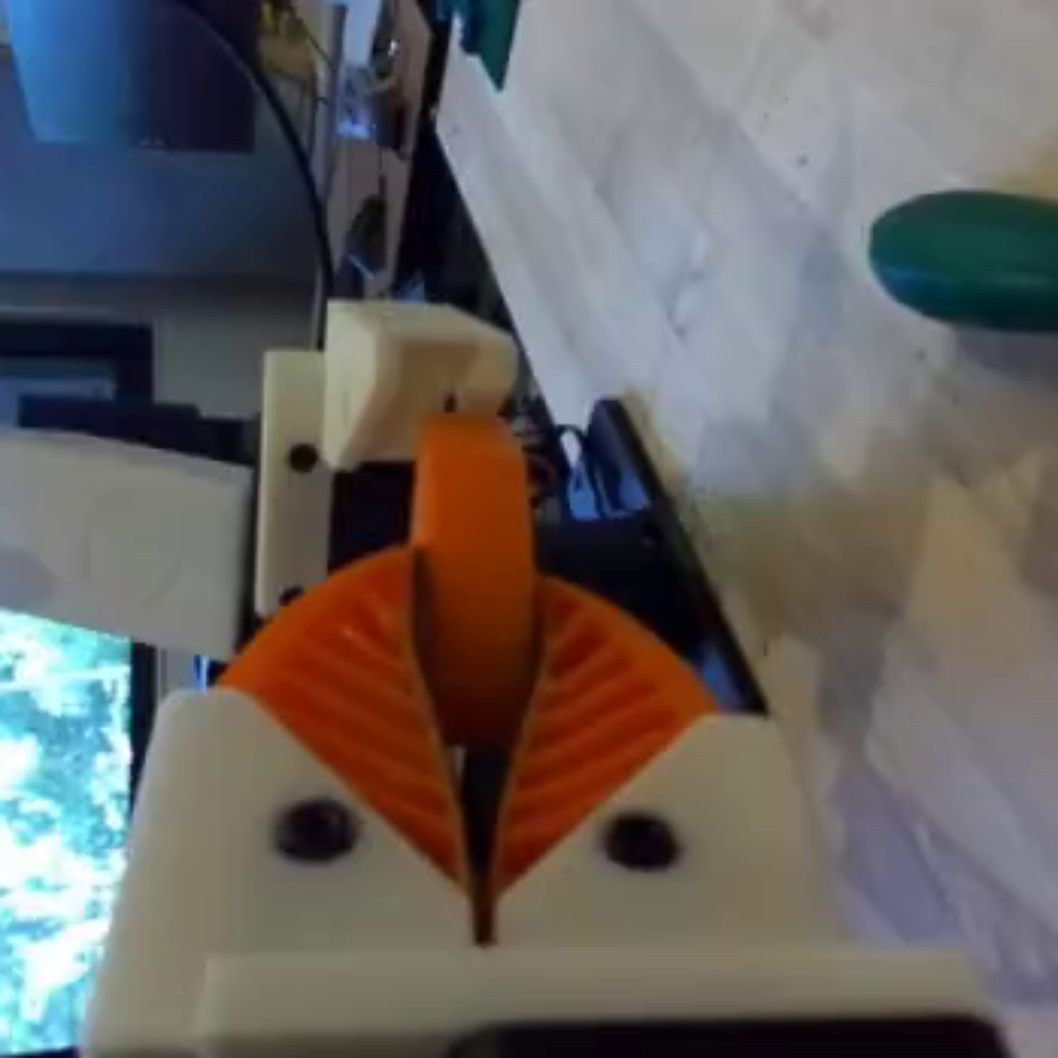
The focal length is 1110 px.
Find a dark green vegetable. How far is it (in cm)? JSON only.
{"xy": [989, 259], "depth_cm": 26.5}
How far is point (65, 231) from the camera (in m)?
3.183
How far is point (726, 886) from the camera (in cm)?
12.6
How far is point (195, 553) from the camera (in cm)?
32.0
